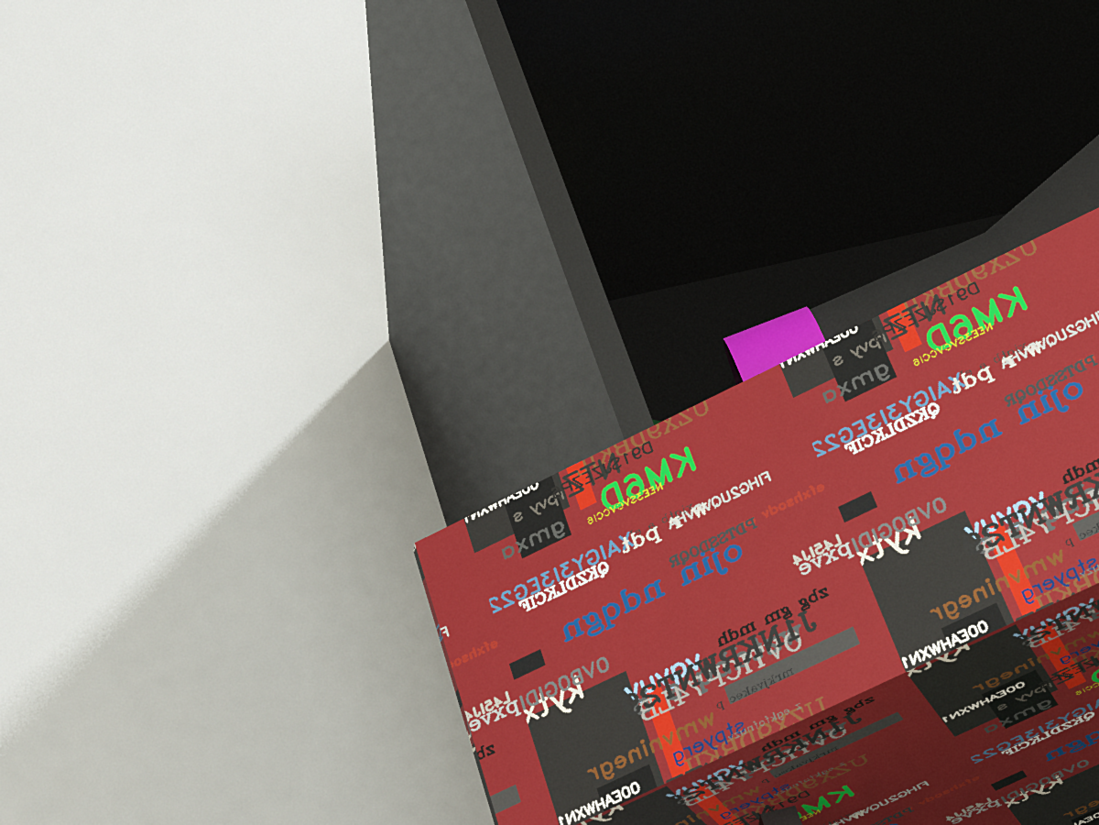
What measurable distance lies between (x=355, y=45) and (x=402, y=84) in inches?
7.70

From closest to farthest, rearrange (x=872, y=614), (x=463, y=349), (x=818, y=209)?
(x=872, y=614) → (x=463, y=349) → (x=818, y=209)

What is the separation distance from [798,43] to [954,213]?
0.09 m

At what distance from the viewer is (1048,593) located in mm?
363

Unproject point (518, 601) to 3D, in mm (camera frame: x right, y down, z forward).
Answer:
(-4, 27, 396)

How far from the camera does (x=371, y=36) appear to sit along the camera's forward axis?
614 millimetres

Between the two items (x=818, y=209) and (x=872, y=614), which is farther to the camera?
(x=818, y=209)

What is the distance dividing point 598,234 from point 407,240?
3.00 inches

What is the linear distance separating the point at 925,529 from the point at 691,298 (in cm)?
34.6

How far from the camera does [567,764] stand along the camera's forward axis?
14.97 inches

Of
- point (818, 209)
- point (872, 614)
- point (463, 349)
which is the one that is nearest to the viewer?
point (872, 614)

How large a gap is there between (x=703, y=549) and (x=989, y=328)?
51mm

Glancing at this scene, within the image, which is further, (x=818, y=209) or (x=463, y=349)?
(x=818, y=209)

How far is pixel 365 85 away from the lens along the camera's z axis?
0.76 metres

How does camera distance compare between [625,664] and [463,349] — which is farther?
[463,349]

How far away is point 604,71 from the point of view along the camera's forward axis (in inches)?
25.37

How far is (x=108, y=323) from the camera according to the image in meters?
0.71

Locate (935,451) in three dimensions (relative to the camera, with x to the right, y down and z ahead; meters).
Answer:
(0.054, 0.005, 0.380)

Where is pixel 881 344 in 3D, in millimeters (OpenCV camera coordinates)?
(47, -10, 391)

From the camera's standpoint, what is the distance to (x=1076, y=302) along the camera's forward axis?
0.38 m

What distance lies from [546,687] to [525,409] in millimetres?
135

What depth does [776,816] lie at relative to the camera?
0.39m

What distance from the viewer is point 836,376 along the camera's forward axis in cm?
39.2
